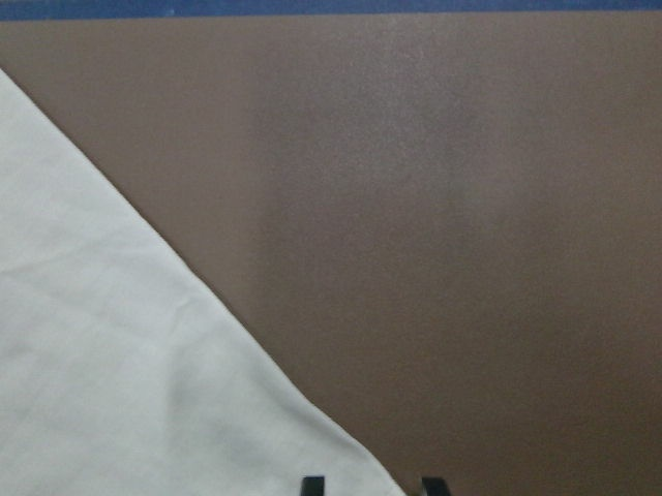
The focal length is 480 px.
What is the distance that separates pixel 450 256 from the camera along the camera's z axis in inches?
6.97

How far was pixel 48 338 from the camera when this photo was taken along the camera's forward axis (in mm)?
183

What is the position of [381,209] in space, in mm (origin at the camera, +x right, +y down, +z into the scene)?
(19, -14, 182)

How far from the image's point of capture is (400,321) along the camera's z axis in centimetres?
17.4

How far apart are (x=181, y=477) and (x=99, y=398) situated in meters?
0.04

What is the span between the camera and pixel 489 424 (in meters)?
0.17

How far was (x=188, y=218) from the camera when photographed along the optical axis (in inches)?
7.42

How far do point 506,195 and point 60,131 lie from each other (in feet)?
0.60

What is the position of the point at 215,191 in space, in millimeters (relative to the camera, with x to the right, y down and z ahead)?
(-46, -22, 190)

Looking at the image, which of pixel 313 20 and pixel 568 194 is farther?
pixel 313 20

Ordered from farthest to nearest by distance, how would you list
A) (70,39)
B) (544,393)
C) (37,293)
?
(70,39) > (37,293) > (544,393)

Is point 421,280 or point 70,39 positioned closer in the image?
point 421,280

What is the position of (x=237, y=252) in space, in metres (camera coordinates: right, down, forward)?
(-0.037, 0.002, 0.184)

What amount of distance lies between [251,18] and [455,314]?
0.15 m

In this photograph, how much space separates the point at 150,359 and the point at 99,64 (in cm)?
12.7

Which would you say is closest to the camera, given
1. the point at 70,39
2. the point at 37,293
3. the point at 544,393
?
the point at 544,393

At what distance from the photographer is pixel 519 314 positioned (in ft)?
0.56

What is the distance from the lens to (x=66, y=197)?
192mm

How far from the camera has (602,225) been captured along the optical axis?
0.17 meters

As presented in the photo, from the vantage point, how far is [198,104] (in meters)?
0.20

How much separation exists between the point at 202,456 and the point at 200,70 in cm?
15.1

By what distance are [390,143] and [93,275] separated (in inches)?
4.97

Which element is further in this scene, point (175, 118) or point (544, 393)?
point (175, 118)
